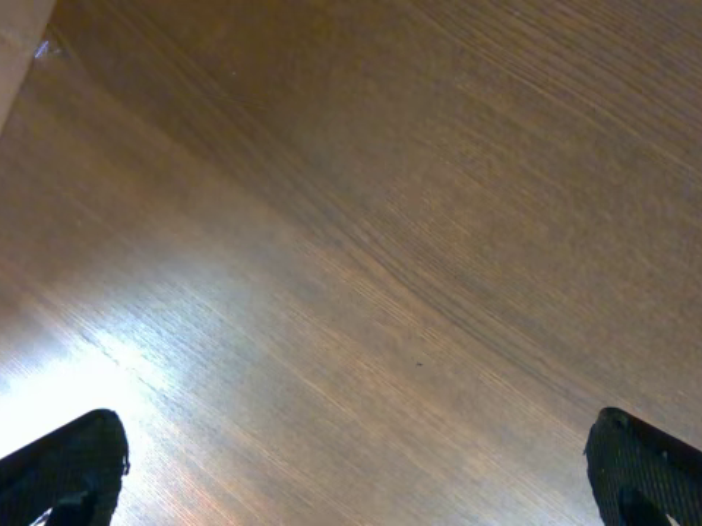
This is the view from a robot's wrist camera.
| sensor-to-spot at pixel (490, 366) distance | 0.341 metres. |
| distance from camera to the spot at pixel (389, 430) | 0.367 metres. |
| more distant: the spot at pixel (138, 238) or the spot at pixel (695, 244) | The spot at pixel (138, 238). |
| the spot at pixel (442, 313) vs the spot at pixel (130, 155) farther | The spot at pixel (130, 155). |
